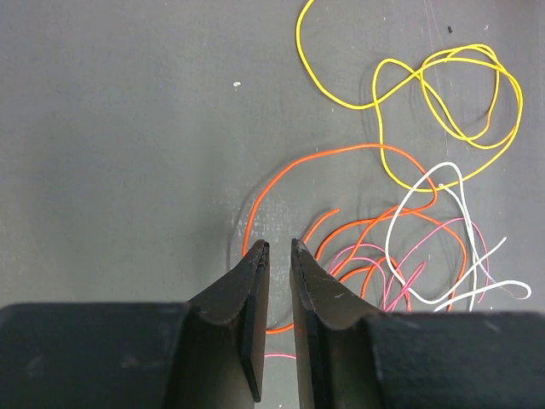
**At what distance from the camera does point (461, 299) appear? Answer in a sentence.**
I'd say 10.5in.

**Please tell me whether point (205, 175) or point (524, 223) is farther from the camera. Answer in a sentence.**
I think point (524, 223).

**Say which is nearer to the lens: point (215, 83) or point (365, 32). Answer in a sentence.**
Point (215, 83) is nearer.

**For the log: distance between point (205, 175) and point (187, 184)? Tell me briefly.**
Best guess: 0.4in.

